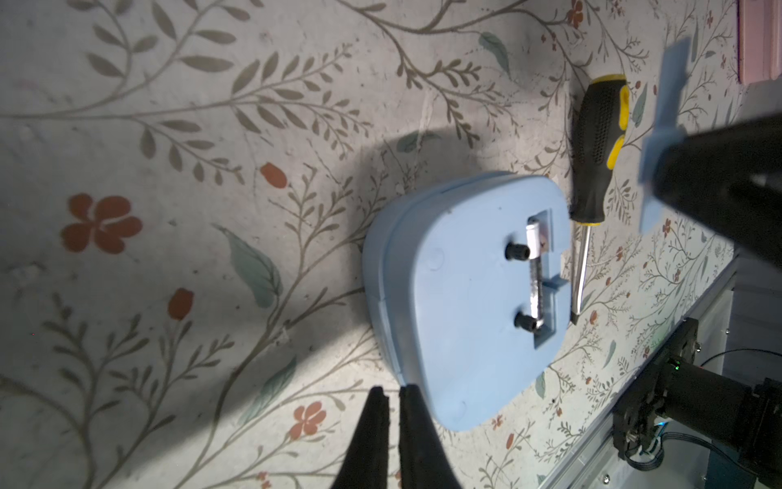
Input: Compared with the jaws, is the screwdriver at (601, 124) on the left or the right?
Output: I'd say right.
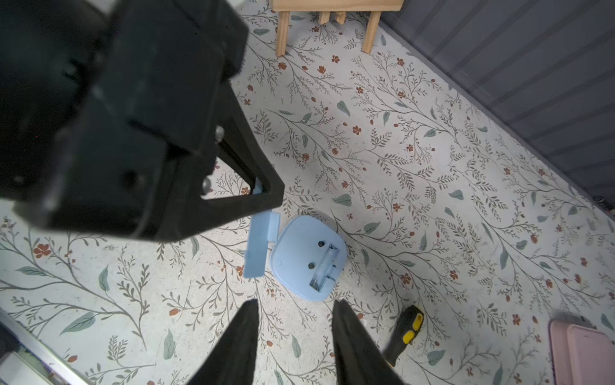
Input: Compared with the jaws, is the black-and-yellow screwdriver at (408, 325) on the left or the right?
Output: I'd say right.
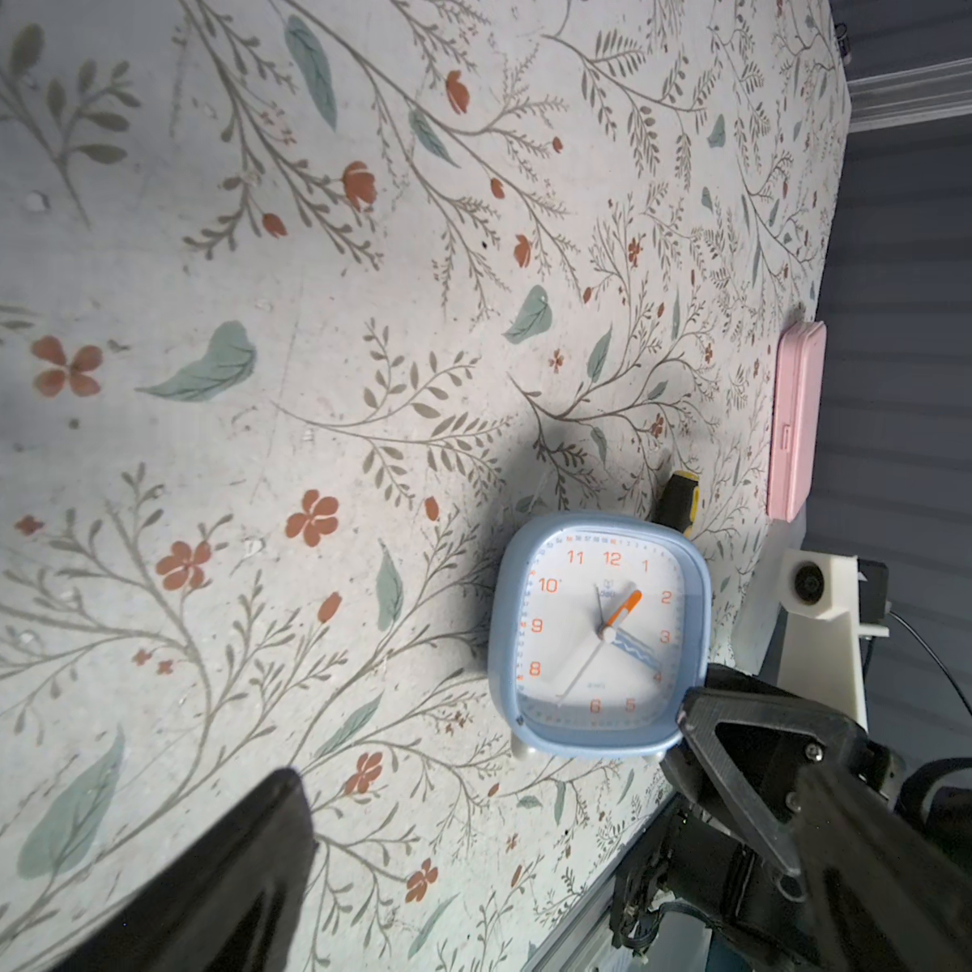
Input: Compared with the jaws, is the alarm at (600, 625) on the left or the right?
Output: I'd say right.
